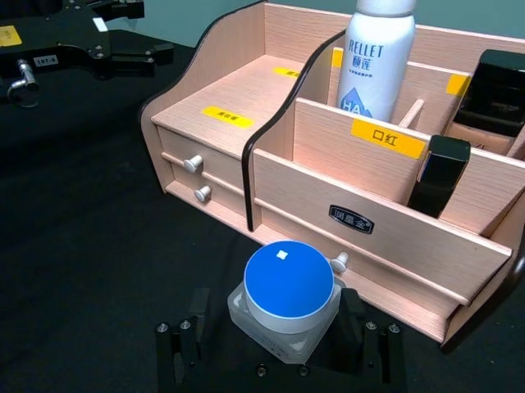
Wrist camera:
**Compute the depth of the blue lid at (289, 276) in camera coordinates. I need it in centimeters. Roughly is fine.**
Roughly 19 centimeters

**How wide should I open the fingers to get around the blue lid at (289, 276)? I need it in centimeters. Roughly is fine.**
Roughly 5 centimeters

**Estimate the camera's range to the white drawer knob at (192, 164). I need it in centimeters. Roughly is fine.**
Roughly 27 centimeters

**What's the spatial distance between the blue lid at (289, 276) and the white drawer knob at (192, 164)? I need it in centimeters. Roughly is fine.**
Roughly 13 centimeters

